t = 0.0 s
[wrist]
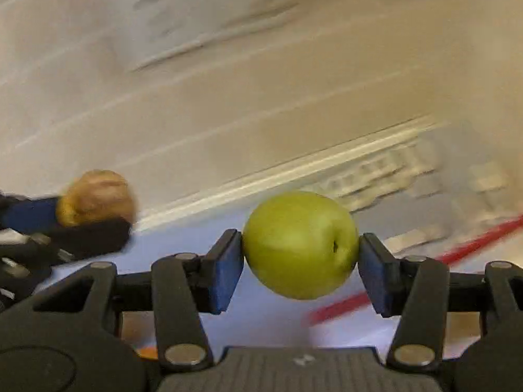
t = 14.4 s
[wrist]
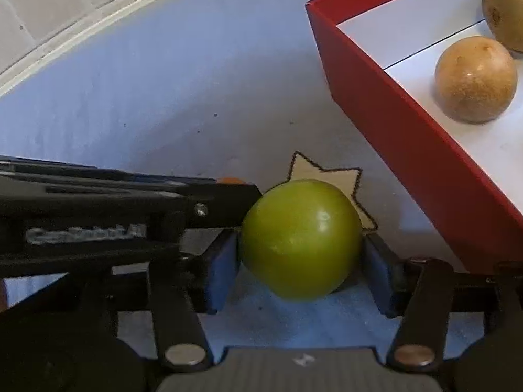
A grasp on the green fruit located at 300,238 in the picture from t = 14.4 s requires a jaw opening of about 4.1 centimetres.
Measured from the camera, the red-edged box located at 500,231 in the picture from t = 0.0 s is 31.2 centimetres away.
